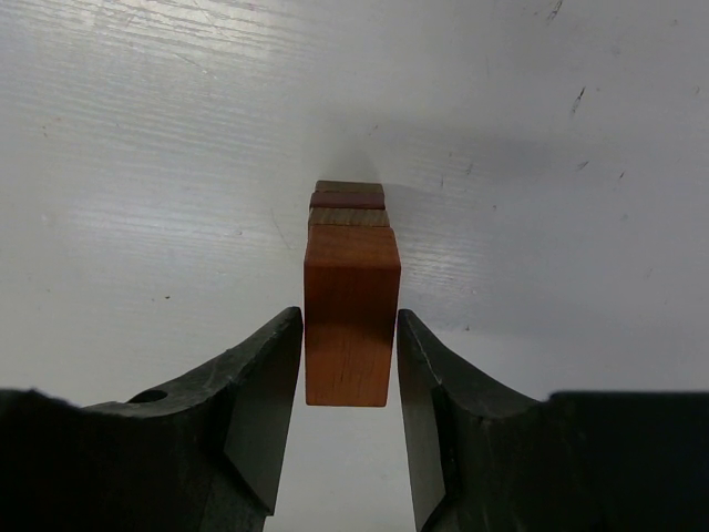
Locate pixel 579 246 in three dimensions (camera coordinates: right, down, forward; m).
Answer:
(0.108, -0.008, 0.216)

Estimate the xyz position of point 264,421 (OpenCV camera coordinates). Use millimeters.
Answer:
(-22, 35, 96)

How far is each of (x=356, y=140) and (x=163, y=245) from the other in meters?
0.105

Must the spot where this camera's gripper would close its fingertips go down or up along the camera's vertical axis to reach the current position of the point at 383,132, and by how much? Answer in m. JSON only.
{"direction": "up", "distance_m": 0.075}

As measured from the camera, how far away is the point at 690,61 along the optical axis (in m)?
0.177

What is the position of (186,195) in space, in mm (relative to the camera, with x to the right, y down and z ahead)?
(-80, -30, 196)

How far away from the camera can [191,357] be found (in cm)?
24.0

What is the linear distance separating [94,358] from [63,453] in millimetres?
237

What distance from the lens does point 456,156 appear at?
19.2cm

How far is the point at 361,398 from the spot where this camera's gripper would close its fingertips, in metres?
0.031

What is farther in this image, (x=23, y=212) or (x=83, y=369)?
(x=83, y=369)

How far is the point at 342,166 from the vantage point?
0.632 ft

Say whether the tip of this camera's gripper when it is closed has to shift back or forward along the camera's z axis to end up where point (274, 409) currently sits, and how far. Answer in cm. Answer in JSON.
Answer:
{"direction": "back", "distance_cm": 4.2}

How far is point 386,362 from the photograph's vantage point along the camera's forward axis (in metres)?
0.148

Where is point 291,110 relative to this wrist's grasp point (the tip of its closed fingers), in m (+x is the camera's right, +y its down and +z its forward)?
(-0.024, -0.082, 0.031)

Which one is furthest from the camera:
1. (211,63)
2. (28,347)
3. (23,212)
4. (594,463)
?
(28,347)

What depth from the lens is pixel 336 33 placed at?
16.8 centimetres

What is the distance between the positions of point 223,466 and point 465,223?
164 mm

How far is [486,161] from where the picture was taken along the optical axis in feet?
0.636

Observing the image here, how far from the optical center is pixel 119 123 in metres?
0.180

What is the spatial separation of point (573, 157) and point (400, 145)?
0.258ft

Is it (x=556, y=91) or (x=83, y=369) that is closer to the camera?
(x=556, y=91)

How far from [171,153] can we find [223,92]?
0.036 m

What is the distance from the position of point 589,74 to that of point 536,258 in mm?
86

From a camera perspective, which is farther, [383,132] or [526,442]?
[383,132]

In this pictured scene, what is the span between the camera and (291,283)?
0.721 ft

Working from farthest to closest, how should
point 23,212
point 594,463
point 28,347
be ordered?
1. point 28,347
2. point 23,212
3. point 594,463
